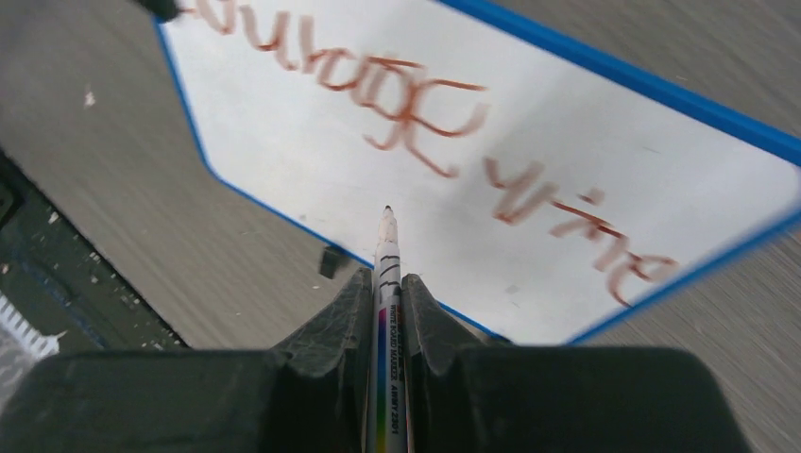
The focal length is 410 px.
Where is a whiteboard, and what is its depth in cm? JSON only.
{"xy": [574, 191], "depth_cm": 17.6}
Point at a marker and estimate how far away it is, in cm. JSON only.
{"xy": [387, 375], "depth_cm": 11.1}
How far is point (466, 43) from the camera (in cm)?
15.4
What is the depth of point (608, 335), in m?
0.313
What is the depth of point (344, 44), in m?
0.179
